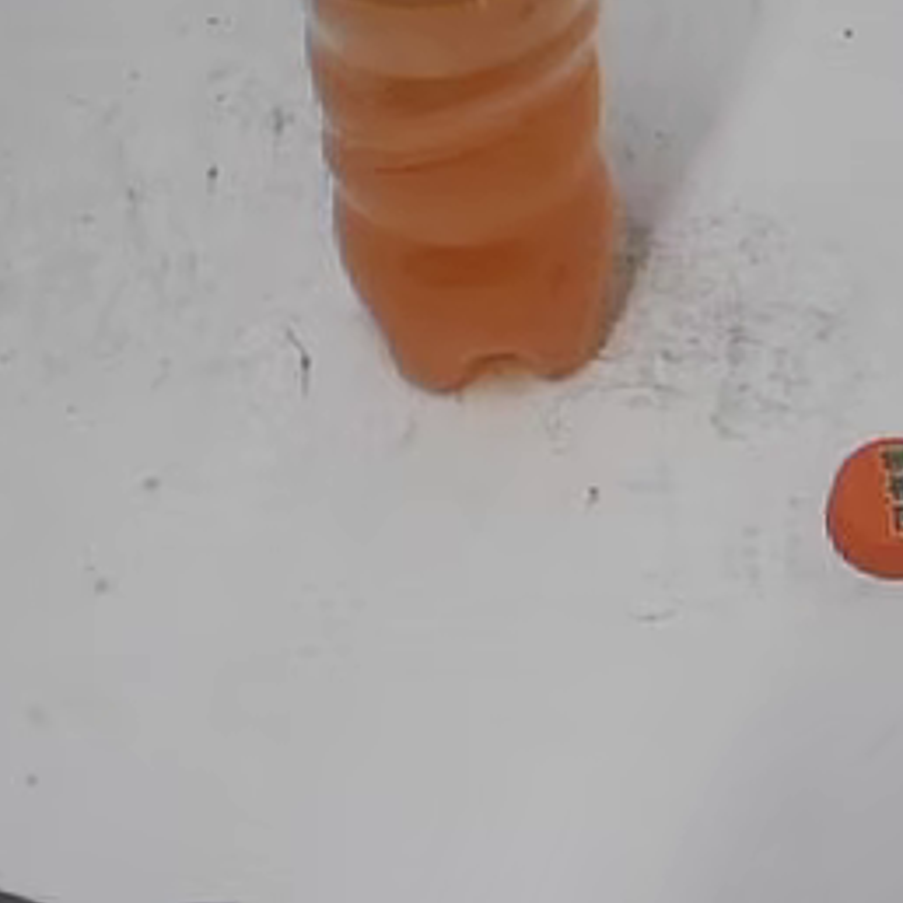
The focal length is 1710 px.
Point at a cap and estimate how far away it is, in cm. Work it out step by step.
Pixel: (897, 502)
Opposite edges: (899, 439), (899, 579)
Apparent span = 579 - 439 = 140 px
Real span: about 3.0 cm
Distance from the camera = focal length * real span / apparent span = 1710 * 3.0 / 140 = 36.6 cm
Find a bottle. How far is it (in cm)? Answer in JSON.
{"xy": [460, 145], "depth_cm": 31.1}
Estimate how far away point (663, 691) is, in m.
0.344
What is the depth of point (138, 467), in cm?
36.8
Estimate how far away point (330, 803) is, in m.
0.332
